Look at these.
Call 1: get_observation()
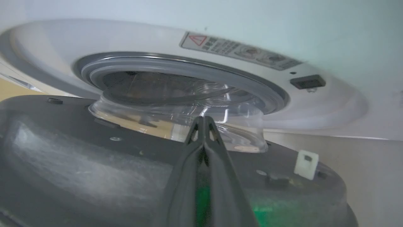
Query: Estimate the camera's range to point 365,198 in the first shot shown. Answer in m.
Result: 0.394 m
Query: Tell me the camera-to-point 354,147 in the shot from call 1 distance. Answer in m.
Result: 0.436 m
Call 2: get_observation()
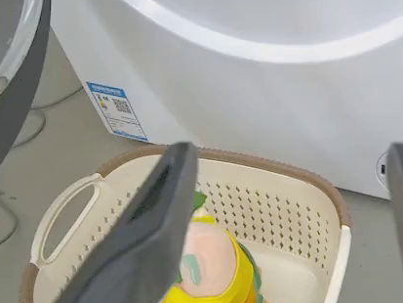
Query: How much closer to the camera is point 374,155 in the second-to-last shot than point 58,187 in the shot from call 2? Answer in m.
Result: 0.402 m
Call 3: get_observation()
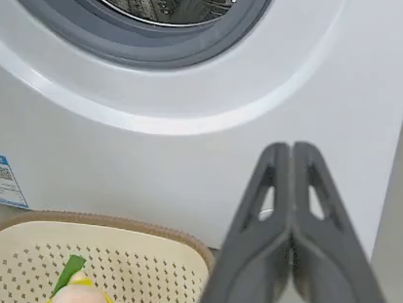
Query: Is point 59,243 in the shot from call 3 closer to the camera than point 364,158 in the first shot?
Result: no
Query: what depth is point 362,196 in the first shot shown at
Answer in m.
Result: 0.399 m
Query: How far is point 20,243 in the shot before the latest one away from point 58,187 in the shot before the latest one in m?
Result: 0.103 m
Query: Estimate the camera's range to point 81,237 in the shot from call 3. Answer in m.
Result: 0.630 m
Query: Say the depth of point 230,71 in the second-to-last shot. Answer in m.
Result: 0.556 m
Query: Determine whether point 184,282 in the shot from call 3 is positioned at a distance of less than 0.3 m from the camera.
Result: no
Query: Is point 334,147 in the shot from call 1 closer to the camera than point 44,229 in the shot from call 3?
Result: yes
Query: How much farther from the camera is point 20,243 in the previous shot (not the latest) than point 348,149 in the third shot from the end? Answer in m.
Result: 0.293 m
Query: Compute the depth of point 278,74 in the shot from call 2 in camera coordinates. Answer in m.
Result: 0.523 m
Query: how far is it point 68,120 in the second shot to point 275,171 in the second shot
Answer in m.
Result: 0.511 m
